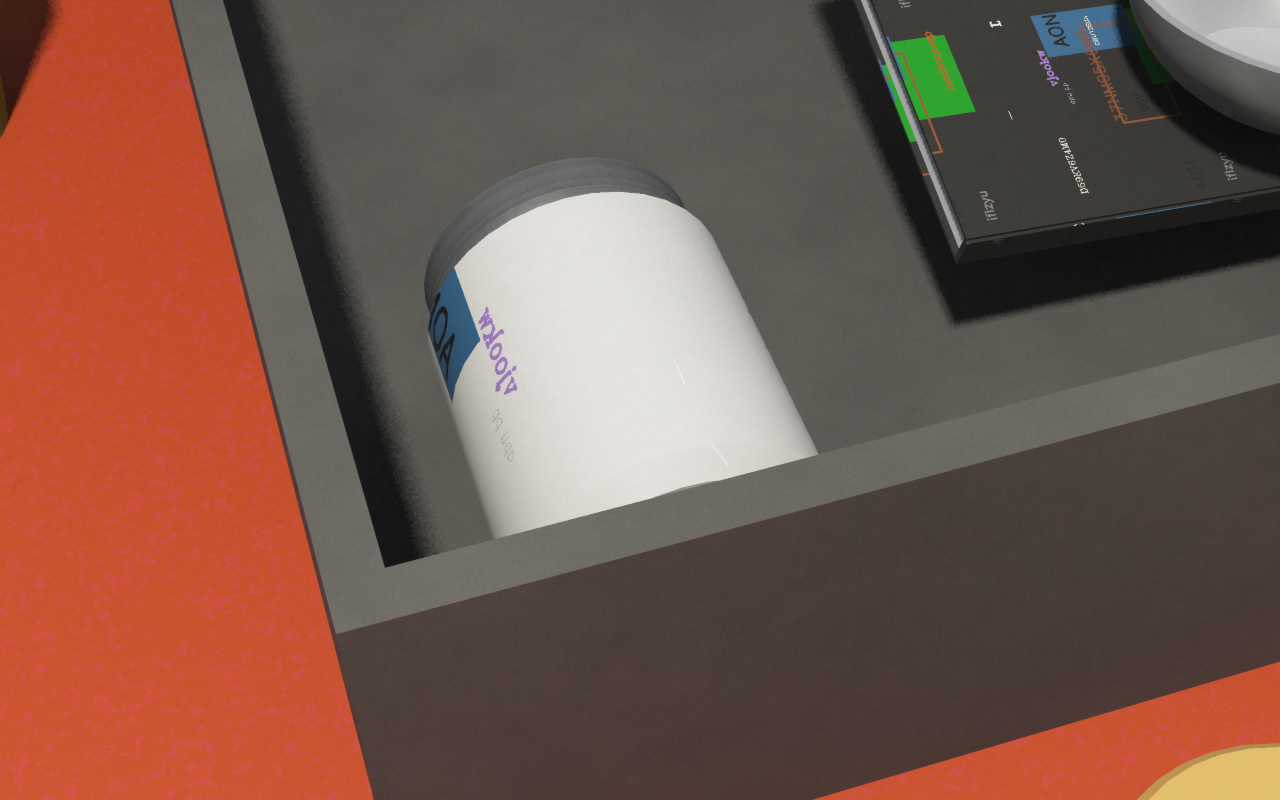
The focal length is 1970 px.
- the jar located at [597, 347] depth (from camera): 47.0 centimetres
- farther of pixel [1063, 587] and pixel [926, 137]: pixel [926, 137]
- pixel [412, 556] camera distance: 53.3 centimetres
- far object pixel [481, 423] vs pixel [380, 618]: pixel [481, 423]
